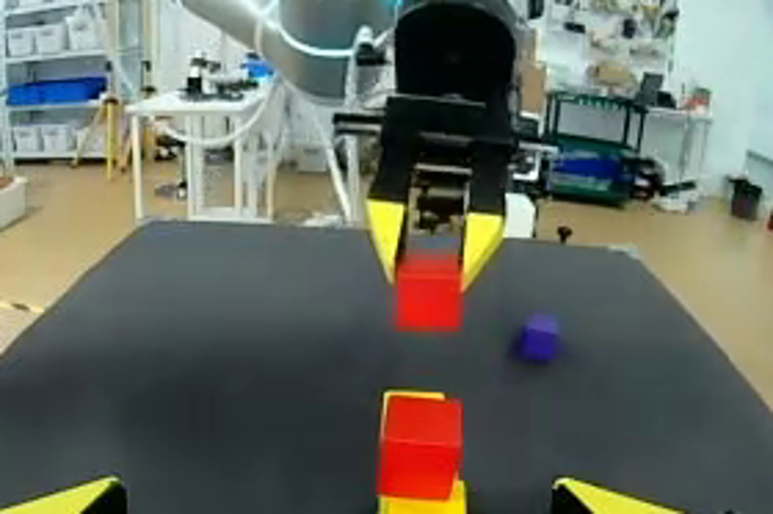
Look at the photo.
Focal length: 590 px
Is the small purple cube seen at (536, 346) nearer the camera than the red cube seen at (426, 426), or is it the reverse? red cube
Quick check: width of the red cube seen at (426, 426)? In inches, please. Leave out the unit. 1.1
Estimate, in the real 3D scene, the distance from the red cube seen at (426, 426) to the small purple cube seen at (536, 346). In inches, please. Leave out the unit. 11.7
What would the red cube seen at (426, 426) measure tip to tip? In inches, please. Leave out the unit. 1.6
